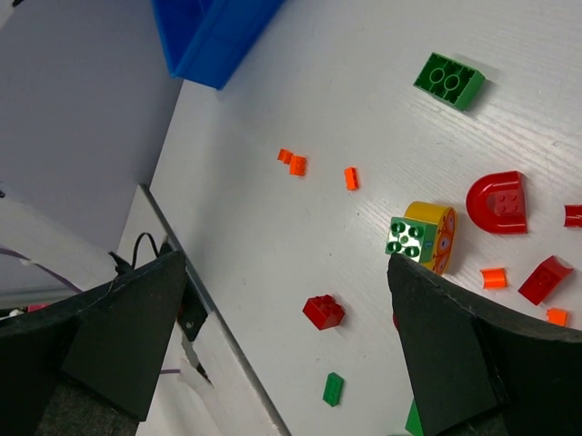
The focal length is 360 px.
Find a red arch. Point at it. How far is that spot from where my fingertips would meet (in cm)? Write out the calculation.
Where the fingertips would meet: pixel (285, 260), depth ~ 14.9 cm
Red arch: pixel (499, 203), depth ~ 27.2 cm
Forward = object depth - fingertip depth = 27.2 - 14.9 = 12.3 cm
Right of the fingertips ~ 16.0 cm
Down from the fingertips ~ -2.8 cm
Distance = sqrt(forward**2 + right**2 + down**2) = sqrt(12.3**2 + 16.0**2 + (-2.8)**2) = 20.4 cm
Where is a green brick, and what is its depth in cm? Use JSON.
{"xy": [447, 81], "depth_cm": 30.3}
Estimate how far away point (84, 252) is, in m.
0.502
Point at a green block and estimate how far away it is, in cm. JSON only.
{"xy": [423, 238], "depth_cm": 27.3}
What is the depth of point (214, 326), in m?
0.571
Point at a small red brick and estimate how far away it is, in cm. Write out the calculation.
Pixel: (325, 312)
Edge pixels: (310, 298), (337, 325)
Apparent size = sqrt((337 - 310)**2 + (325 - 298)**2) = 38 px
Physical size ~ 4.3 cm
Depth = focal length * physical size / apparent size = 360 * 4.3 / 38 = 40.7 cm
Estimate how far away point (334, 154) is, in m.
0.415
